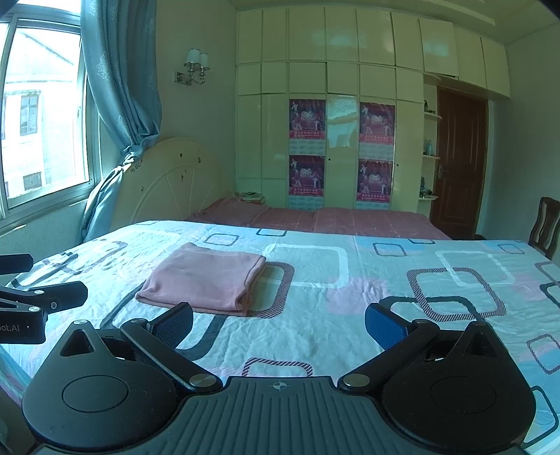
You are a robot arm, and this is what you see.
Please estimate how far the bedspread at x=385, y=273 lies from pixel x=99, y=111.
55.5 in.
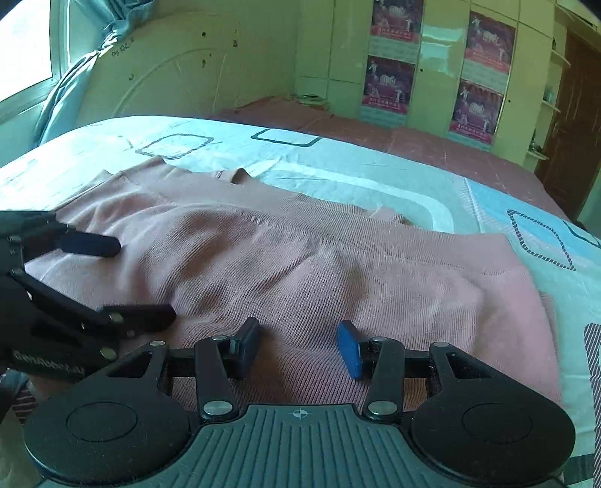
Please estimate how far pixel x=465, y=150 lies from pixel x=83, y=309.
68.6 in.
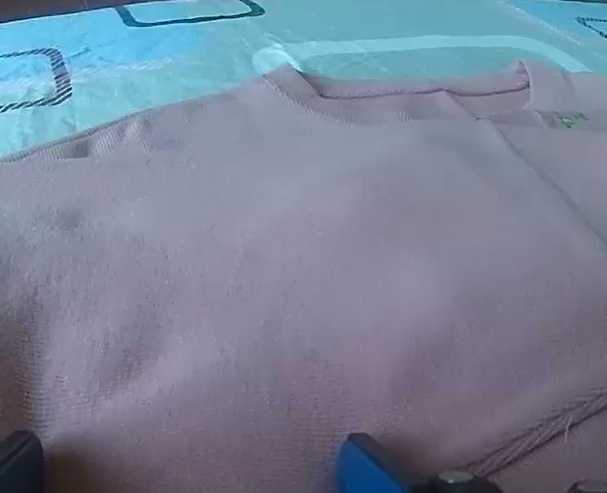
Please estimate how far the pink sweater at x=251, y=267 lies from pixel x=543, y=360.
3.8 in.
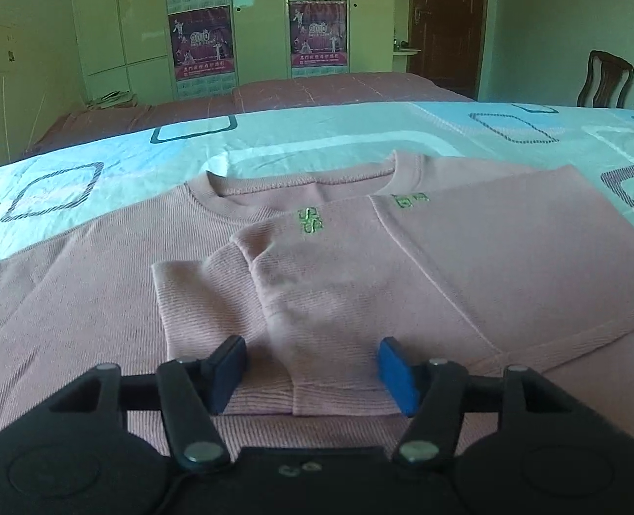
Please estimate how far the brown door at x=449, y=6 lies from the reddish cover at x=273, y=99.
92.3 in.
